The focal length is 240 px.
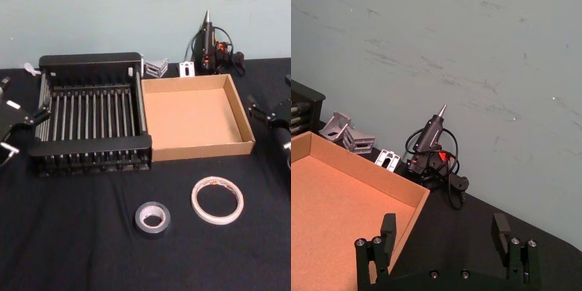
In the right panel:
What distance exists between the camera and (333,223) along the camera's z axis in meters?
0.277

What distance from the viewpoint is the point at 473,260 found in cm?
30.2

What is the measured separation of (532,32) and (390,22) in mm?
214

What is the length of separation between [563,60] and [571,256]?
12.02 inches

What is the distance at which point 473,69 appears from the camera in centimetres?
36.7

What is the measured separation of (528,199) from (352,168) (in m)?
0.297

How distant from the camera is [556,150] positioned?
37.1 centimetres

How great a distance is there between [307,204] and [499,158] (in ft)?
0.951

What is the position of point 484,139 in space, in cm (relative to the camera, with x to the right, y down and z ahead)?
(7.9, -0.9, 39.8)

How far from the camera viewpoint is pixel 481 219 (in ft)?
1.242

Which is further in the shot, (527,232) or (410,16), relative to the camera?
(527,232)

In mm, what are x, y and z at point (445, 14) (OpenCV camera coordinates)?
(14, -193, 354)

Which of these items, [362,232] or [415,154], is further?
[415,154]

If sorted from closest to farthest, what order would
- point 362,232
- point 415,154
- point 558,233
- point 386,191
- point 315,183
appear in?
point 362,232 < point 315,183 < point 386,191 < point 415,154 < point 558,233

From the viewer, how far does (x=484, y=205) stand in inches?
16.39

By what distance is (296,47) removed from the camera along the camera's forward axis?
1.457 ft

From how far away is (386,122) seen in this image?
17.31 inches

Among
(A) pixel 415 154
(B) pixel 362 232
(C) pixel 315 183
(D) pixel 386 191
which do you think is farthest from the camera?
(A) pixel 415 154

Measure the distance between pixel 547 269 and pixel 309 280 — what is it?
1.000ft

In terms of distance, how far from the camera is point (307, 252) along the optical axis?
0.776 feet

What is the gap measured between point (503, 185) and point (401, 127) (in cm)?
21.0

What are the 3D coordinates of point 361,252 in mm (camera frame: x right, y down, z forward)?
(-47, 67, 146)

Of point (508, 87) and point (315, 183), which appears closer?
point (315, 183)
